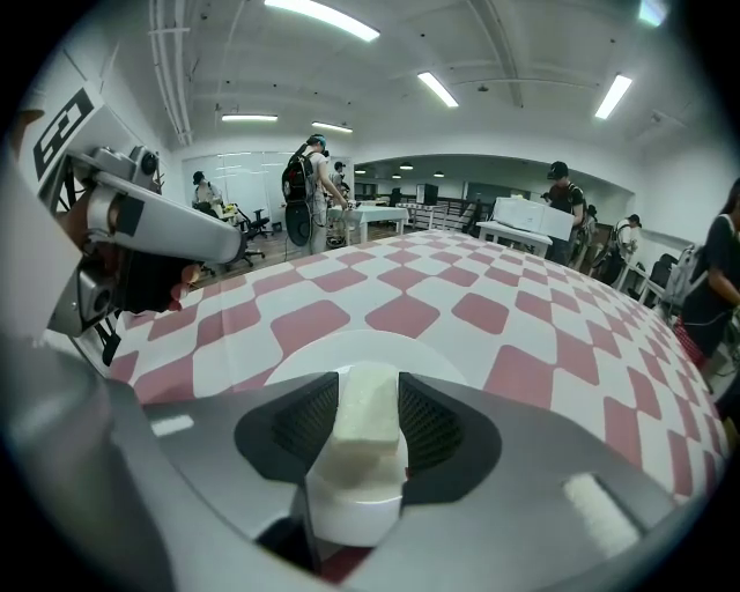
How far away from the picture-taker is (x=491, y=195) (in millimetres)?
4306

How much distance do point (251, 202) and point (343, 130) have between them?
3.598m

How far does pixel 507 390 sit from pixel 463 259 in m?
0.339

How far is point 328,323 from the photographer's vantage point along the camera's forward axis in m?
0.193

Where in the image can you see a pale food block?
[367,421]

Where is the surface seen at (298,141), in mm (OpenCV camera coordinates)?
(-2019, -4228, 3881)

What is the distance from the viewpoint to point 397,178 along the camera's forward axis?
5.196m

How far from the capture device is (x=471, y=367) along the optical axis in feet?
0.451

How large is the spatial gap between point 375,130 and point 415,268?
604.7 cm

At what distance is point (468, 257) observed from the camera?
409mm

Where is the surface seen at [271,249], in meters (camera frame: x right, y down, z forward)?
(-1.986, -0.828, 3.201)

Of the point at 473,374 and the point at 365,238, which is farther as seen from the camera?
the point at 365,238

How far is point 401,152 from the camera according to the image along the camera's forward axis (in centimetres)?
405.2

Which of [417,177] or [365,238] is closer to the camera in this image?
[365,238]

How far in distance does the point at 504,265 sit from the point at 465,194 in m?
5.974

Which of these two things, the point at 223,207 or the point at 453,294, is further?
the point at 223,207

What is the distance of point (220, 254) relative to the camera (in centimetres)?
9.0

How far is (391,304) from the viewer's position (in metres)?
0.226
